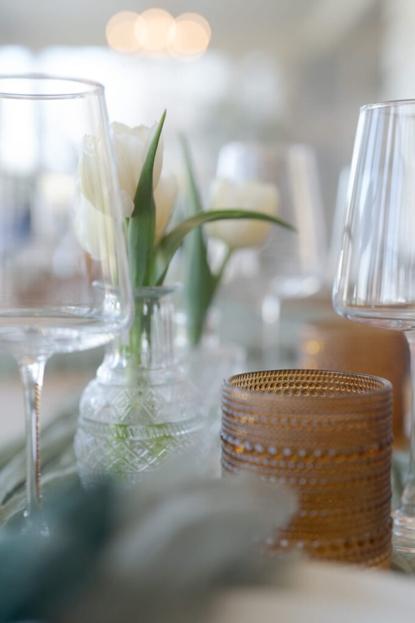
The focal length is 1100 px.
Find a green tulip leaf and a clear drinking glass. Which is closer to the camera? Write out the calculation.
Green tulip leaf: at (195, 260), depth ≈ 78.9 cm
Clear drinking glass: at (282, 246), depth ≈ 94.3 cm
Compare the depths: 78.9 < 94.3
Answer: green tulip leaf
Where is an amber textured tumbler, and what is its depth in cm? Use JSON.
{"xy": [318, 456], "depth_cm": 48.9}
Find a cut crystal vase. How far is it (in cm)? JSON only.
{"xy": [140, 400], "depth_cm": 62.0}
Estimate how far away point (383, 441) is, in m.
0.504
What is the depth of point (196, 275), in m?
0.795
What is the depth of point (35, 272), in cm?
55.6
